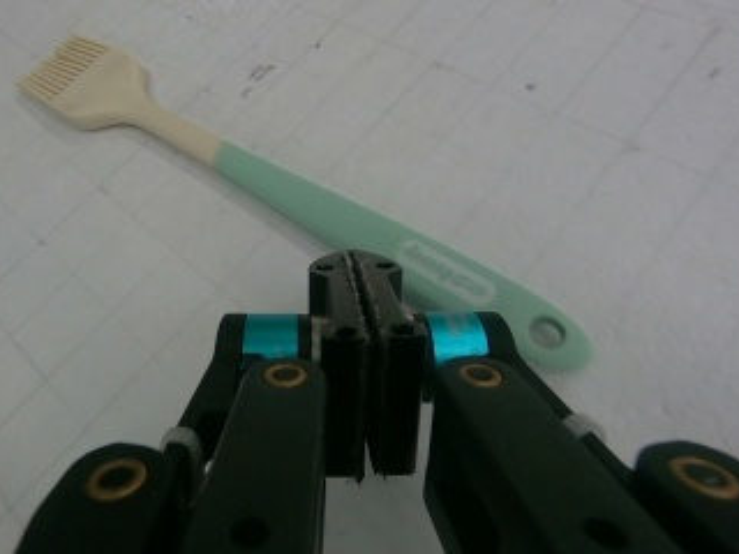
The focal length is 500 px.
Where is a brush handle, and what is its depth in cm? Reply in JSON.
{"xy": [449, 282], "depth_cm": 11.7}
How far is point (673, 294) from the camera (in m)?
0.109
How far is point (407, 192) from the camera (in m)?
0.135
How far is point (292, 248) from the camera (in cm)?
13.5
